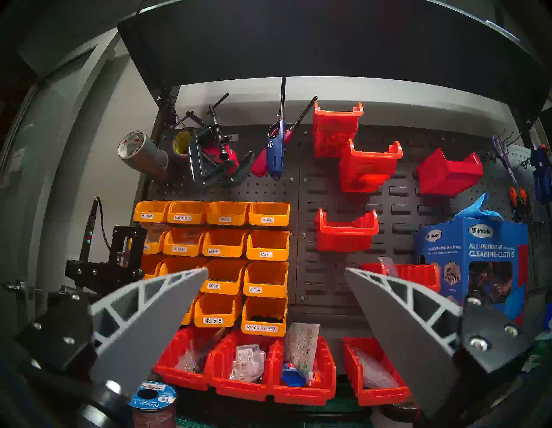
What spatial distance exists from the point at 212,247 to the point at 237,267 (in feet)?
0.255

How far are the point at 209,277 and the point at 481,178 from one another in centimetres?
80.8

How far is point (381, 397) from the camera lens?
0.888ft

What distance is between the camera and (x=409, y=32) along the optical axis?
0.433 meters

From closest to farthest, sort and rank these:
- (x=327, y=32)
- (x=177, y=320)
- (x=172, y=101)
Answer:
(x=177, y=320), (x=327, y=32), (x=172, y=101)

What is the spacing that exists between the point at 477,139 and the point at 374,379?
0.745 m

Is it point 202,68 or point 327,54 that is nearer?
point 327,54

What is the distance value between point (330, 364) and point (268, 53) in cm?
76.2

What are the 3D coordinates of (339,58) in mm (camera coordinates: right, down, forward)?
(188, -461, 559)

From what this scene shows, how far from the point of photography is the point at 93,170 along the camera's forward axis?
0.808m

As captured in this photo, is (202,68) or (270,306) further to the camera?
(202,68)

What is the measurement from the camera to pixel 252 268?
47.7 centimetres

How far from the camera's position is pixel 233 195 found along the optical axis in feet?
1.901

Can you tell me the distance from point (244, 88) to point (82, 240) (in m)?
0.917

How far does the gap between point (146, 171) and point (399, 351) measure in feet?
2.059

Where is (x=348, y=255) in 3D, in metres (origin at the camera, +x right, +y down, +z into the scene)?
(0.179, 0.100, 0.508)

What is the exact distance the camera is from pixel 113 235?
44.6 cm

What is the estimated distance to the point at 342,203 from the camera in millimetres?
544

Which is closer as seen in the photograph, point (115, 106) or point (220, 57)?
point (220, 57)

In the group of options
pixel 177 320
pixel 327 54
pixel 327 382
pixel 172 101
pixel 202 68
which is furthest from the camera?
pixel 172 101

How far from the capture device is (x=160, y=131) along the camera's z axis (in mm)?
672

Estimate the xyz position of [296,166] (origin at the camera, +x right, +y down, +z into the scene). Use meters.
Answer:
(0.061, -0.135, 0.581)

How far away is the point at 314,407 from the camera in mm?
379
